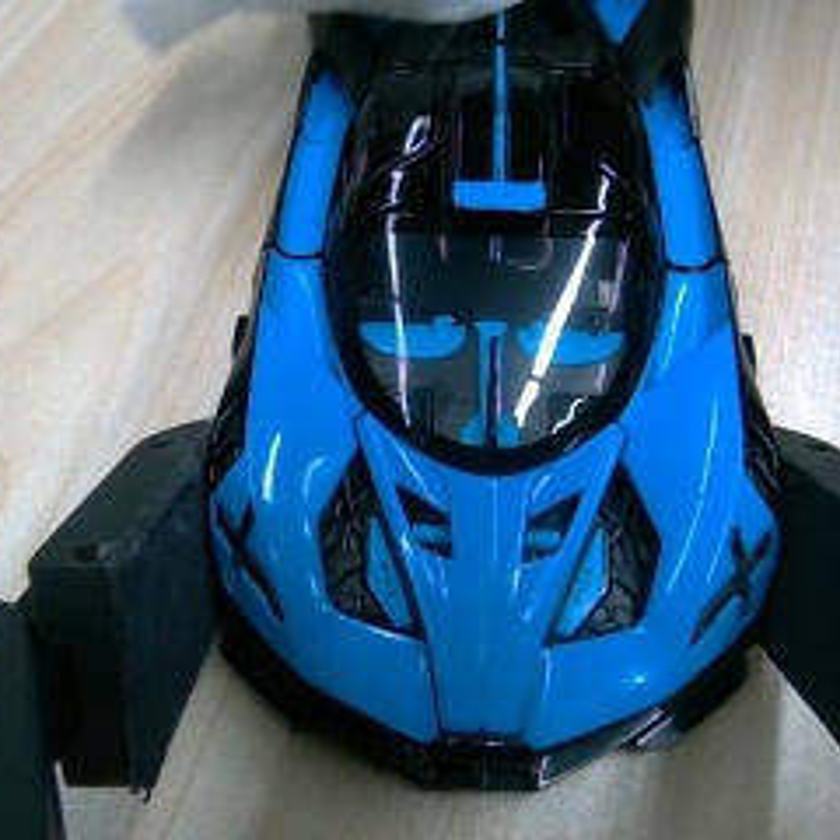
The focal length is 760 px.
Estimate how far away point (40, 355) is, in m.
0.126
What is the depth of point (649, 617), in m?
0.074
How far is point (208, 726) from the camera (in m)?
0.097
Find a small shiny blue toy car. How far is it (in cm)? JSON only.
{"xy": [488, 481], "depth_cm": 7.9}
